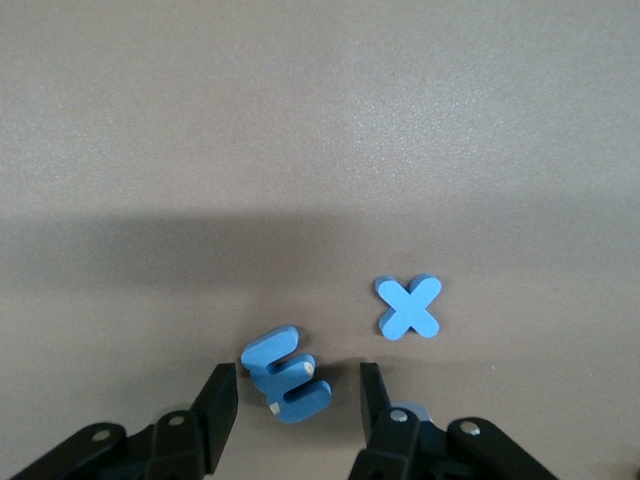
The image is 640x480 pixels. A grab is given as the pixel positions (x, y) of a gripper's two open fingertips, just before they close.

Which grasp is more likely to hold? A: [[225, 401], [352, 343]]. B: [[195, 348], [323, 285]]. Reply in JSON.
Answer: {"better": "A", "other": "slips"}

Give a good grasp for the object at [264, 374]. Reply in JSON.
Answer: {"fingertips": [[238, 397], [337, 346]]}

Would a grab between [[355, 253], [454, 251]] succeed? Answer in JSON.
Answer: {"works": false, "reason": "misses"}

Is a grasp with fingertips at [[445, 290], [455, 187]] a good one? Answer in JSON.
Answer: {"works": false, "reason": "slips"}

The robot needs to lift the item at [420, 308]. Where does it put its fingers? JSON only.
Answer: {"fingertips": [[348, 306], [461, 302]]}

